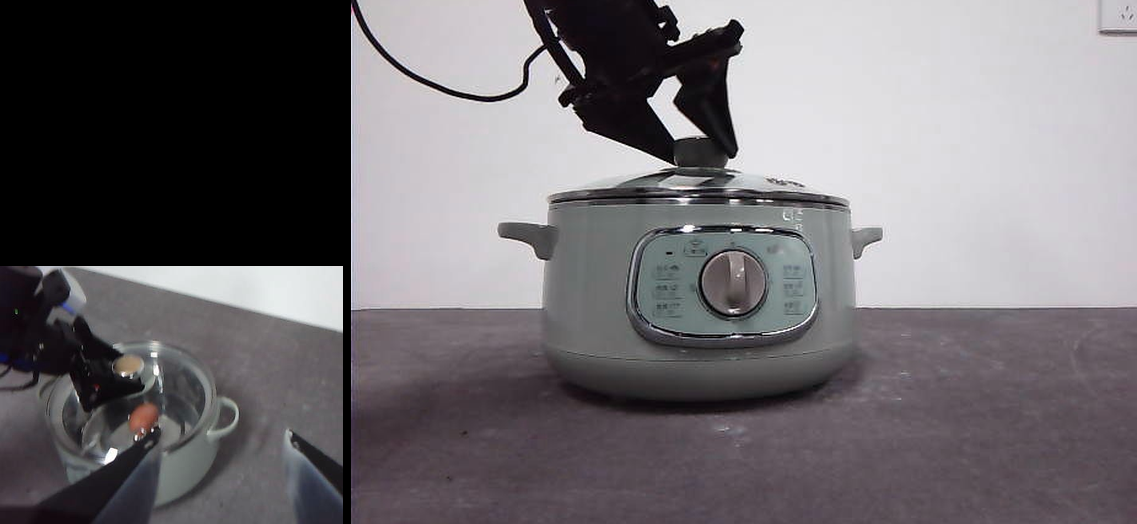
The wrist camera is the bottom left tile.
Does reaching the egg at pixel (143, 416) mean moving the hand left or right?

left

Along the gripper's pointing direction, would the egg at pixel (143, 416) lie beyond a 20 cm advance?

yes

